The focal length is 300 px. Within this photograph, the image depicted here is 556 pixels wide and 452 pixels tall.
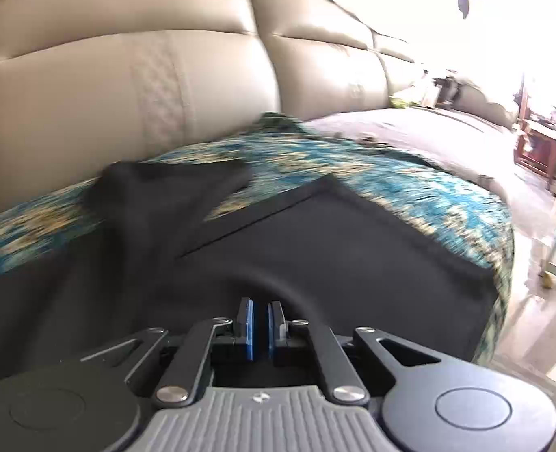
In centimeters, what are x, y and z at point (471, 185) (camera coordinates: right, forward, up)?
(35.1, 46.5, 7.3)

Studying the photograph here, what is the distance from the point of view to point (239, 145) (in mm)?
470

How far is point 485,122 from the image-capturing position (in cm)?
105.2

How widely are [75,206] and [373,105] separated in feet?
3.55

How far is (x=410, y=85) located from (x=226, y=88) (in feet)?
3.69

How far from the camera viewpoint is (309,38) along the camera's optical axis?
82.3cm

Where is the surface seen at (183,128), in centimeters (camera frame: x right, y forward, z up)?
(-18.0, 54.4, 18.9)

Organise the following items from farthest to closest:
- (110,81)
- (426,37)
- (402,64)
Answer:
(426,37)
(402,64)
(110,81)

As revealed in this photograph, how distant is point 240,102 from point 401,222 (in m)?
0.48

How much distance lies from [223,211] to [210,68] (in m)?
0.45

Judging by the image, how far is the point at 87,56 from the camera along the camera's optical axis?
392mm

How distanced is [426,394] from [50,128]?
1.803 feet

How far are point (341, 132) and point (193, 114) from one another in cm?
36.8

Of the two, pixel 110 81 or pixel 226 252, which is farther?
pixel 110 81

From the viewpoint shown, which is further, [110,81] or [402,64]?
[402,64]

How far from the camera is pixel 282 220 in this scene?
10.29 inches

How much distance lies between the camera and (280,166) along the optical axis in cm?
39.1

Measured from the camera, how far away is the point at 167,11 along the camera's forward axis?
0.49 meters

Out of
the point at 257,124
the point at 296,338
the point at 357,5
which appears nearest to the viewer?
the point at 296,338

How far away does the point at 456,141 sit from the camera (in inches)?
28.16

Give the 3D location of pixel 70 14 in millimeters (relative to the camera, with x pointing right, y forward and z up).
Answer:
(-375, 355, 398)

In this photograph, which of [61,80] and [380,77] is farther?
[380,77]

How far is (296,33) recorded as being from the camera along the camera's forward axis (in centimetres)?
77.9
